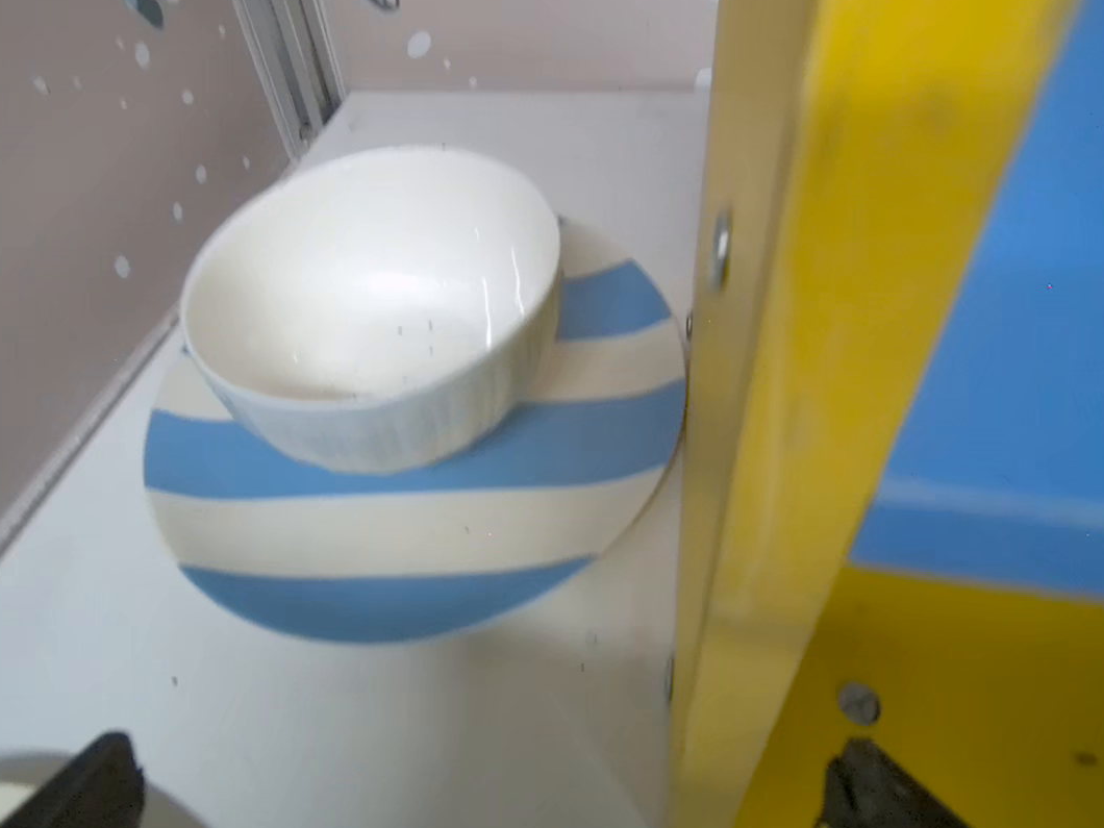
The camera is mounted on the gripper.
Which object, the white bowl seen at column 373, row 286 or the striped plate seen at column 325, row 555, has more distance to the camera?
the white bowl
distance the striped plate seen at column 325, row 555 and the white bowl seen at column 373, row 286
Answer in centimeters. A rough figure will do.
~10 centimetres
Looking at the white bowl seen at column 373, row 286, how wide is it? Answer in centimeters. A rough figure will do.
~12 centimetres
